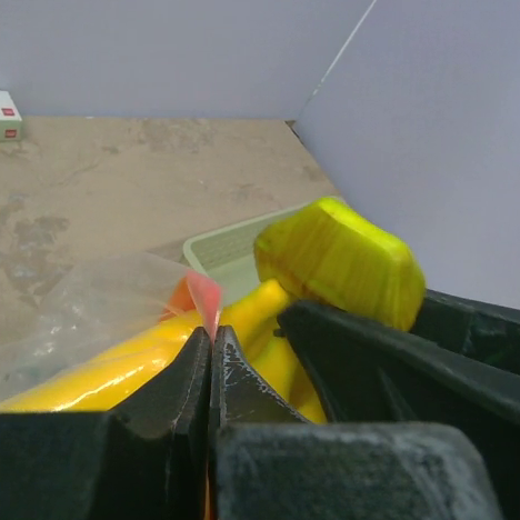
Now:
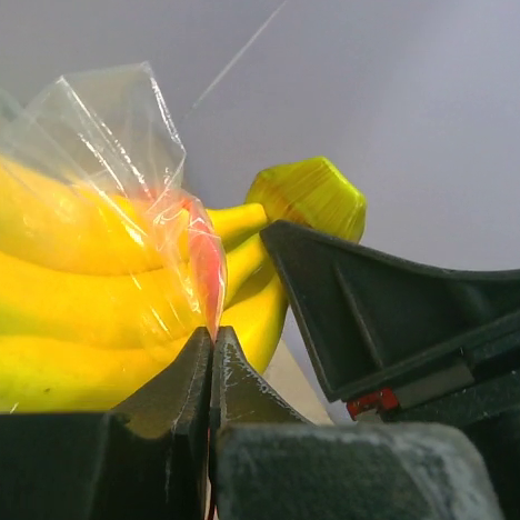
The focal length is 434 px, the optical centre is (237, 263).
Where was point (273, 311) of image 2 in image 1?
moved
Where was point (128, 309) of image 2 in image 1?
hidden
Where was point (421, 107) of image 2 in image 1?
out of view
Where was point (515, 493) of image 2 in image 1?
out of view
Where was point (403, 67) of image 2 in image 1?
out of view
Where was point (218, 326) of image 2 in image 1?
moved
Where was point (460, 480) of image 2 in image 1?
on the gripper
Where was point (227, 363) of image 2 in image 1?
on the gripper
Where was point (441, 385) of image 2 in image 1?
out of view
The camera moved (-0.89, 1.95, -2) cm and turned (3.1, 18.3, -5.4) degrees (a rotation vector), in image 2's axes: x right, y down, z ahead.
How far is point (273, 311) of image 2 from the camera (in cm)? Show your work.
In image 1: it moved, so can't triangulate
Depth ~ 18.4 cm
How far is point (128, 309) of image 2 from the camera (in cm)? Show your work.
In image 1: hidden, so can't triangulate
Depth ~ 16.0 cm
